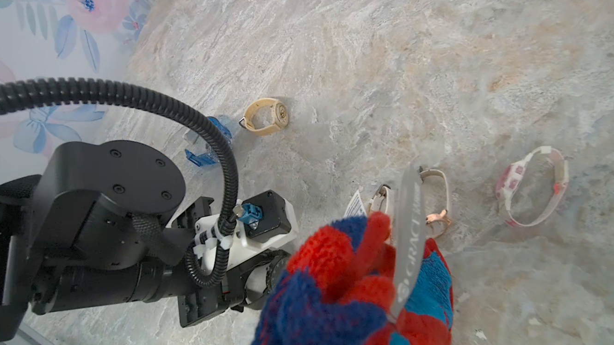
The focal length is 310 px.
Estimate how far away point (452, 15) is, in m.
0.39
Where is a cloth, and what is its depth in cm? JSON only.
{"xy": [323, 325], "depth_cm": 7.4}
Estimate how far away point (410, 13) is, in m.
0.41
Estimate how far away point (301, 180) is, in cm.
39.7
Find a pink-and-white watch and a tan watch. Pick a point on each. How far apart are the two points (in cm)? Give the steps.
Pink-and-white watch: at (505, 188), depth ≈ 27.1 cm
Tan watch: at (277, 109), depth ≈ 41.7 cm
Offset in the image plane ≈ 24.1 cm
Depth offset = 41.7 - 27.1 = 14.6 cm
Straight-line distance = √(offset in the image plane² + depth offset²) = √(24.1² + 14.6²) = 28.2 cm
